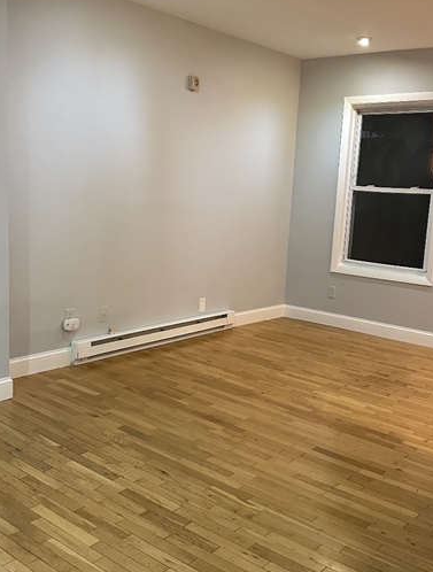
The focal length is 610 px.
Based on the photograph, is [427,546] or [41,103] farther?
[41,103]

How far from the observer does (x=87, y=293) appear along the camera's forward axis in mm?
4627

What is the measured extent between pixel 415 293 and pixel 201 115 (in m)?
2.55

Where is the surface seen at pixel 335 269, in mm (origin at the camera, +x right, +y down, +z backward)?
(1215, -170, -6190)

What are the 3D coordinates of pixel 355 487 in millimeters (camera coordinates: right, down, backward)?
(675, 977, -2968)

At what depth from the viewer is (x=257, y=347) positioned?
5369mm

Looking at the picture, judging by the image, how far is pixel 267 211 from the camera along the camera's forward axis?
20.4 feet

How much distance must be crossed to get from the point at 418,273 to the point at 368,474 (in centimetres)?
304

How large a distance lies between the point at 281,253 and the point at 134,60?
2631mm

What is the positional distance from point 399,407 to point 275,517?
171 cm

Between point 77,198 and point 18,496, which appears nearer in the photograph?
point 18,496

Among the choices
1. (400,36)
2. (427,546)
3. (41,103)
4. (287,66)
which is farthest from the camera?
(287,66)

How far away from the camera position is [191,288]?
5.52 metres

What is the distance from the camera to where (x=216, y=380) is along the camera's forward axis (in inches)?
175

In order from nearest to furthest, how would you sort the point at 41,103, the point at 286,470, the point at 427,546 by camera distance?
the point at 427,546 < the point at 286,470 < the point at 41,103

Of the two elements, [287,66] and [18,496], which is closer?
[18,496]

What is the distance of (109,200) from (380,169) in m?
2.78

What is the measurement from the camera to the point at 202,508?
272 centimetres

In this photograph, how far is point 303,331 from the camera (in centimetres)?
602

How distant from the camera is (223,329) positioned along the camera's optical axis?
19.3 ft

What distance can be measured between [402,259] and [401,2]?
98.8 inches

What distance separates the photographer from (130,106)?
4711 millimetres

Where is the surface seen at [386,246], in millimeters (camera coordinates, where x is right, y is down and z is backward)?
(1675, -391, -5983)
